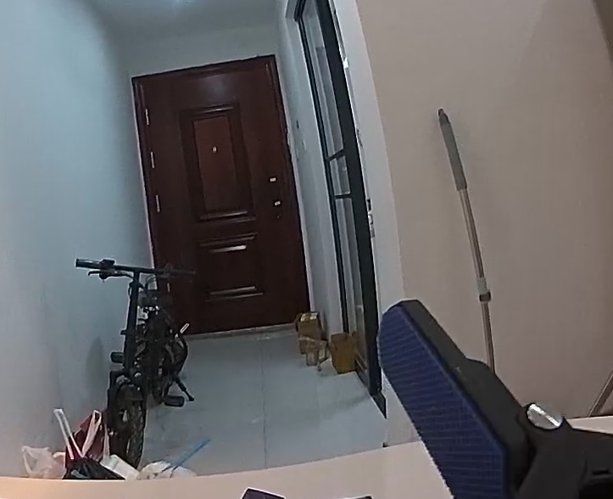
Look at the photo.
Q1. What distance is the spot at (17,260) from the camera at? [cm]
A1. 166.1

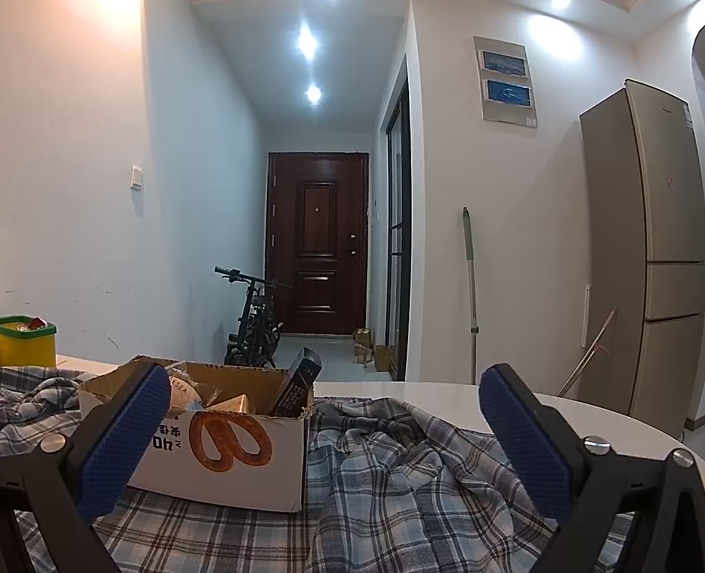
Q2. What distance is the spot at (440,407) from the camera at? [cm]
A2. 54.1

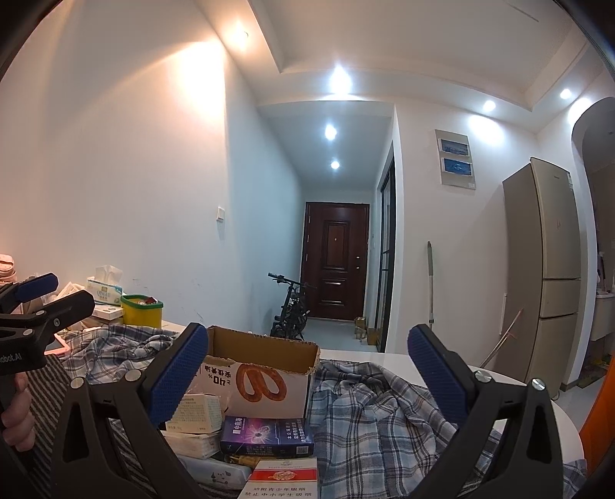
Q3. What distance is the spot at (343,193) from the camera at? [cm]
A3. 442.0

